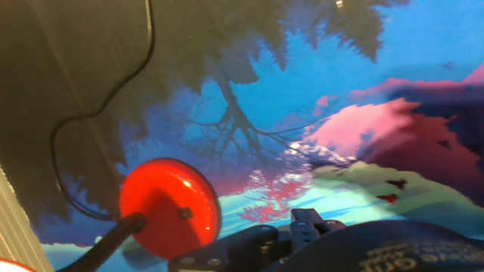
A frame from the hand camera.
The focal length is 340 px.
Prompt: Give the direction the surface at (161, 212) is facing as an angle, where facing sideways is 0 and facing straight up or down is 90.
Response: 89°

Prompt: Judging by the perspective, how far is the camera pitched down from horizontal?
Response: 65°

